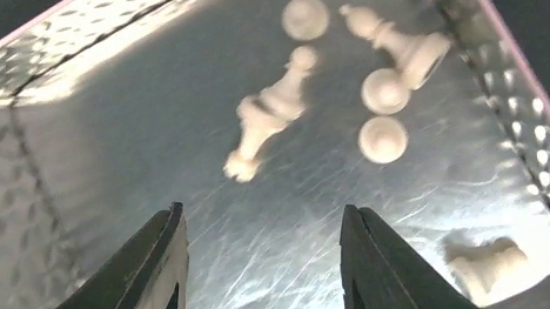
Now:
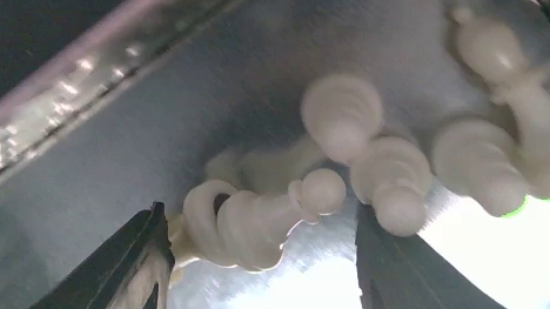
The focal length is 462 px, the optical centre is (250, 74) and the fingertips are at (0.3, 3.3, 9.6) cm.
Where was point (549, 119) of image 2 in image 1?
[397, 43]
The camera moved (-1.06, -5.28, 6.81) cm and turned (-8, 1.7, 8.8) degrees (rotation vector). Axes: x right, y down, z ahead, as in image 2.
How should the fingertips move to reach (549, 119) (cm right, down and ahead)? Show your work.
Same point in image 1: (397, 43)
Lens distortion: small
Corrected for the turn = (397, 43) rotated by (8, -1.7, -8.8) degrees = (374, -44)
Parallax in x = 374 - 549 = -175 px
Pixels from centre = 374 - 250 = 124 px
Depth = (focal length * move right - pixels from centre * move ahead) / parallax = (462 * (-1.06) - 124 * 6.81) / (-175) = (-489.72 - 844.44) / (-175) = -1334.16 / (-175) = 7.6 cm
Right of the camera = (x - centre x) * depth / focal length = (549 - 250) * 7.6 / 462 = 4.9 cm
Down from the camera = (y - centre y) * depth / focal length = (119 - 74) * 7.6 / 462 = 0.7 cm
From the fingertips = (right, down, depth) - fingertips = (4.9, 0.7, 7.6) - (0.3, 3.3, 9.6) = (4.6, -2.6, -2.0) cm
Between the fingers? no
